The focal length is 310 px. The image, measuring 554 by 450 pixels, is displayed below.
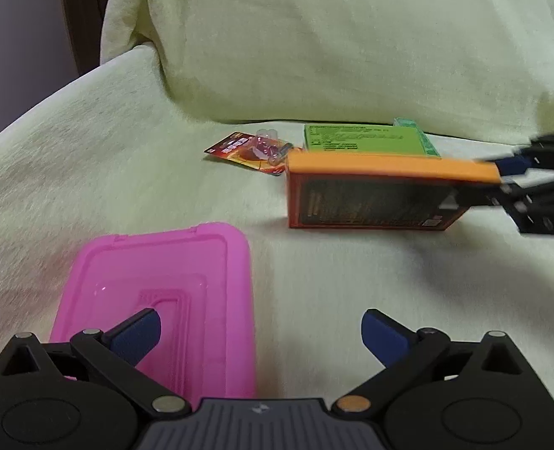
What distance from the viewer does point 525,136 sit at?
1.588ft

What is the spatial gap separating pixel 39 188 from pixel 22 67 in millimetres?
1644

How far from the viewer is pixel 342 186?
0.222 meters

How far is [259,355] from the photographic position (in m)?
0.210

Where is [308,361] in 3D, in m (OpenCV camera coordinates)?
(0.023, 0.096, 0.205)

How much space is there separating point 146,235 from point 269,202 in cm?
13.3

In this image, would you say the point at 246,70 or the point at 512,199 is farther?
the point at 246,70

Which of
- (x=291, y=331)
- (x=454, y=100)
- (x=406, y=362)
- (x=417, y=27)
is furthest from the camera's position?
(x=454, y=100)

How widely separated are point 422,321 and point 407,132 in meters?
0.182

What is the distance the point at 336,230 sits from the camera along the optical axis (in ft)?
0.991

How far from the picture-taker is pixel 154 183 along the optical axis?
0.390 metres

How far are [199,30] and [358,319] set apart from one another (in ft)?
1.518

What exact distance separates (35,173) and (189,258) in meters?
0.169

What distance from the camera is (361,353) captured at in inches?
8.16

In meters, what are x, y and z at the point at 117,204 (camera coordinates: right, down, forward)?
(-0.190, -0.026, 0.340)

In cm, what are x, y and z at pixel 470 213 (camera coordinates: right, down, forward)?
(23.0, -1.6, 32.1)

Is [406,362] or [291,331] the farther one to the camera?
[291,331]

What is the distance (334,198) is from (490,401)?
201mm

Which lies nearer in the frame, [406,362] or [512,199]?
[406,362]

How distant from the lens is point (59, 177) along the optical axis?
0.256 metres

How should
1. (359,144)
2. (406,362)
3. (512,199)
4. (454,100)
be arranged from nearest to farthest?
(406,362)
(512,199)
(359,144)
(454,100)

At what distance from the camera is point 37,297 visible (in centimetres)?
21.0

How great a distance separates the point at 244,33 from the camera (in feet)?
1.349
